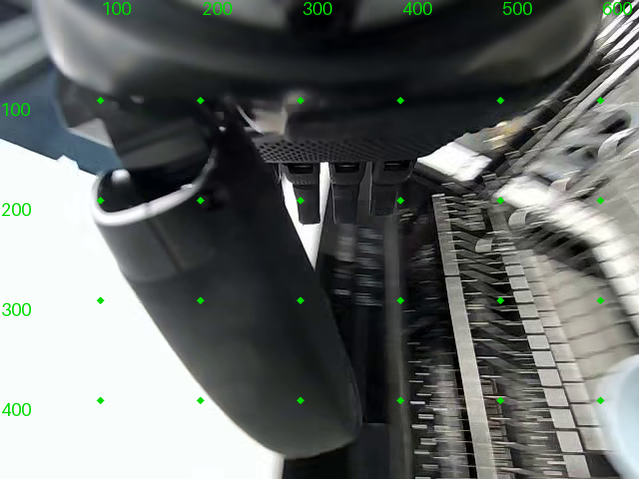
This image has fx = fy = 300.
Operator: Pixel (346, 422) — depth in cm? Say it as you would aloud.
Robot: Eight centimetres
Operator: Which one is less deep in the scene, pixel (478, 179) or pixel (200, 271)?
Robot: Pixel (200, 271)
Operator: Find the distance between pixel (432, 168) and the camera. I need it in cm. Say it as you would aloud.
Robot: Fifty-seven centimetres
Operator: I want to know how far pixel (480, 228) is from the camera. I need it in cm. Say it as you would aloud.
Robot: Fifty centimetres
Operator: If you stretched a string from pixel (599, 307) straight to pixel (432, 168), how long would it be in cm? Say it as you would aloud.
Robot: Thirty-six centimetres
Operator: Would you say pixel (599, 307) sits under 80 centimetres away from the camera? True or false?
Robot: True
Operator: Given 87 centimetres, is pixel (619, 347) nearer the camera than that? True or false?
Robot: True
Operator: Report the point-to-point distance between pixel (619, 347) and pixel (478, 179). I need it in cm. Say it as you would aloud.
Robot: Thirty-three centimetres
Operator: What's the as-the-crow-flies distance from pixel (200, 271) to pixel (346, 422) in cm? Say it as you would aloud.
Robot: Six centimetres
